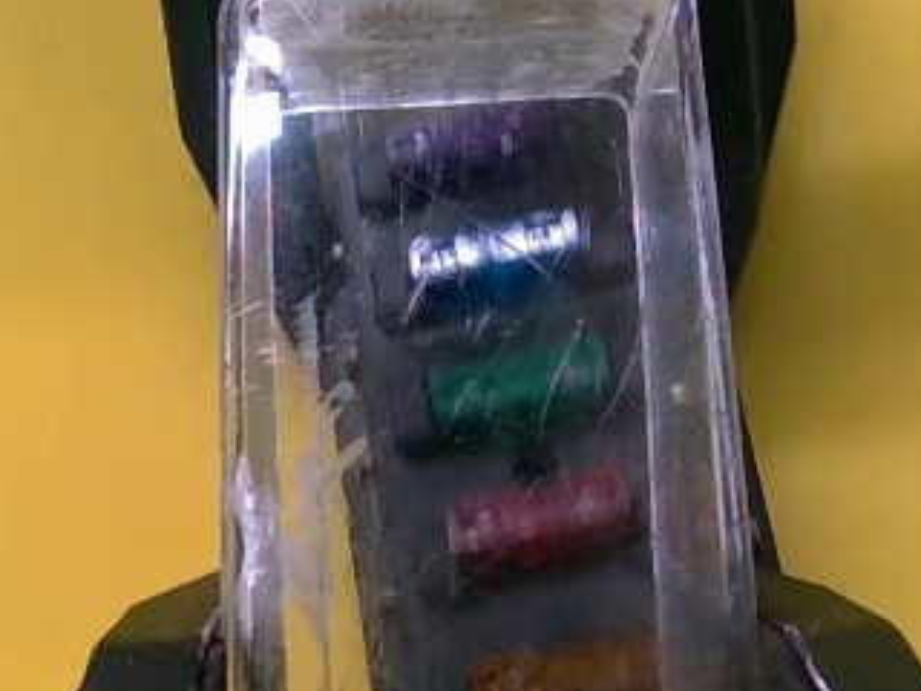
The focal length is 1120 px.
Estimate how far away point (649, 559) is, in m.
0.10
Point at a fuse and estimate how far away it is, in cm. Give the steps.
Location: (539, 525)
Edge pixels: (449, 546), (634, 501)
Size in pixels = sqrt((634 - 449)**2 + (546 - 501)**2) = 190 px
Real size ~ 1.7 cm
Depth = focal length * real size / size in pixels = 1120 * 1.7 / 190 = 10.0 cm
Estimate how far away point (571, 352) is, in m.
0.10
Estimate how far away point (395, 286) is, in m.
0.10
